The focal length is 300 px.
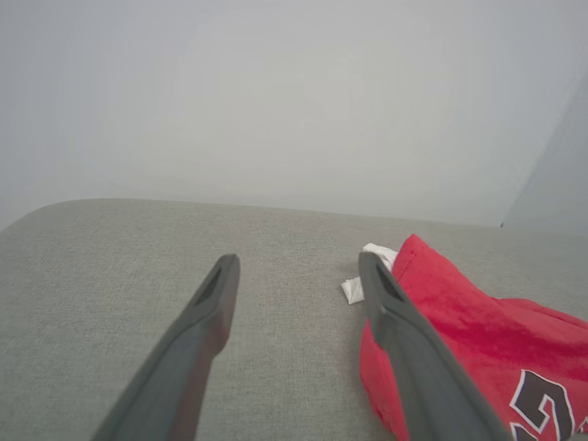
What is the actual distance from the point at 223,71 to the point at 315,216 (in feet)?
1.024

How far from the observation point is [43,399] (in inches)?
8.12

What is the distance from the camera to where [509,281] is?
347mm

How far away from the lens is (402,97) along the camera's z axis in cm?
57.6

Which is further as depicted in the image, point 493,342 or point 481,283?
point 481,283

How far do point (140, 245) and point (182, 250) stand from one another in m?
0.052

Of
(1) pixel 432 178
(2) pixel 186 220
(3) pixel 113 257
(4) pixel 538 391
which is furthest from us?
(1) pixel 432 178

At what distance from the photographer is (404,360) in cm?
6.6

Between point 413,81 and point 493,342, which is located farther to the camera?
point 413,81

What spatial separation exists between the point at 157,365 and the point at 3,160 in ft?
2.460

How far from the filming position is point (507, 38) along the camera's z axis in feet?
1.744

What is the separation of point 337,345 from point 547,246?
1.254 feet

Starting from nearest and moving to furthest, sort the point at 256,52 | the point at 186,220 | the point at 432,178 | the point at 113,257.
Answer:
the point at 113,257, the point at 186,220, the point at 256,52, the point at 432,178

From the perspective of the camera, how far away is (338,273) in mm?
334

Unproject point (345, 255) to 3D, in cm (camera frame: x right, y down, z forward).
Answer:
(6.2, 4.2, 36.2)

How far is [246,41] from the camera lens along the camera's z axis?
49.8 cm

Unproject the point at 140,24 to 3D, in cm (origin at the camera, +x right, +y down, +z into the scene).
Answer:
(-24.9, -31.8, 47.0)

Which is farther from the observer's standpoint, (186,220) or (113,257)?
(186,220)

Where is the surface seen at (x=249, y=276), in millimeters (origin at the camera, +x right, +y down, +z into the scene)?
(-47, 59, 322)

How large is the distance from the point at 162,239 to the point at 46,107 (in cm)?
39.3

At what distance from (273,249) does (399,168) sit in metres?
0.423

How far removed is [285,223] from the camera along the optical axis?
41.6 cm

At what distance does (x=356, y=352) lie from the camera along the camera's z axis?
0.841ft
